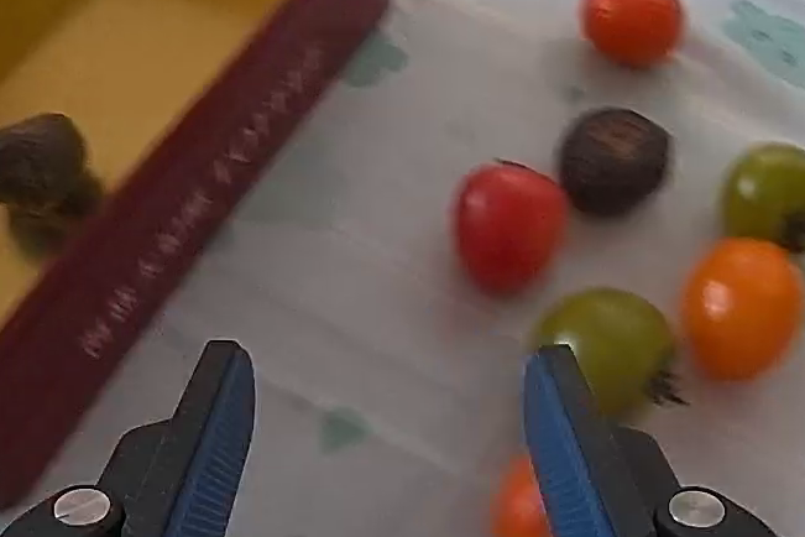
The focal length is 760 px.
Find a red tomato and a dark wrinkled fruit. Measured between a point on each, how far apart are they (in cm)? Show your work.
Red tomato: pixel (507, 215), depth: about 19.8 cm
Dark wrinkled fruit: pixel (611, 155), depth: about 21.5 cm
Offset in the image plane: about 3.7 cm
Depth offset = 21.5 - 19.8 = 1.7 cm
Straight-line distance = sqrt(offset in the image plane^2 + depth offset^2) = sqrt(3.7^2 + 1.7^2) = 4.1 cm
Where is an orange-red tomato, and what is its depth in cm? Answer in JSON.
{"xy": [741, 317], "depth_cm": 17.6}
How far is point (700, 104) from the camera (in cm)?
25.5
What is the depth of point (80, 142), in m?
0.23
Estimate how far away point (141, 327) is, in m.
0.20
